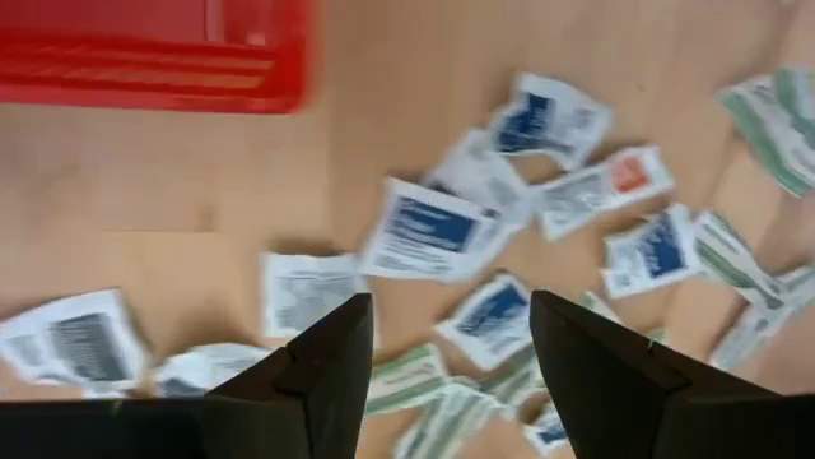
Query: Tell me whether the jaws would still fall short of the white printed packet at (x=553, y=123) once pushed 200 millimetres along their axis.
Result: No
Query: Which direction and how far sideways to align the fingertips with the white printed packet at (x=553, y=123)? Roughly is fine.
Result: Right: 5 centimetres
